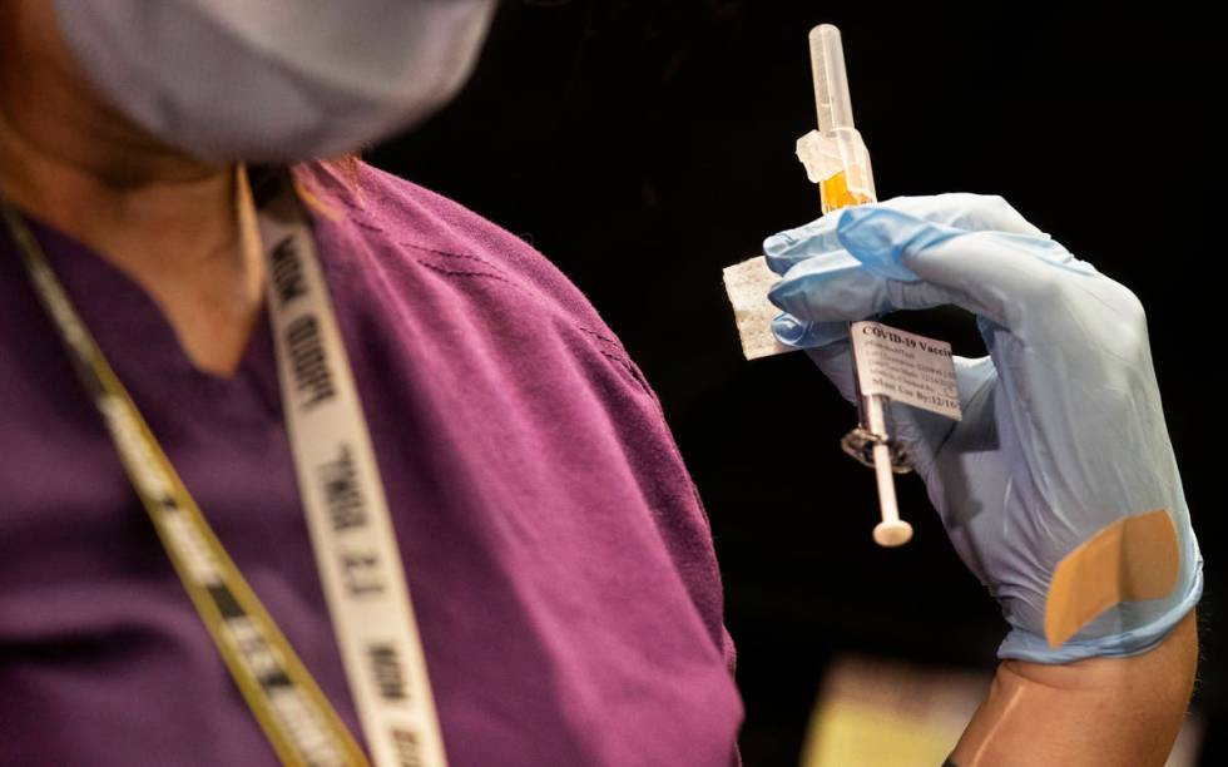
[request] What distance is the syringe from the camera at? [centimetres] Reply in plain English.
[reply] Maybe 66.8cm.
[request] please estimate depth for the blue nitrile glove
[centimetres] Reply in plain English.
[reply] Maybe 64.0cm.
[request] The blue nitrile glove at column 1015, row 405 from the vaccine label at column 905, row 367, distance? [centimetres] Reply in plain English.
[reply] 3.8cm or so.
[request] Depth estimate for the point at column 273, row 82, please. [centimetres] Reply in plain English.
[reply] About 46.0cm from the camera.
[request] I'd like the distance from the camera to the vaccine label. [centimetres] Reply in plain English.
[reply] Maybe 62.9cm.
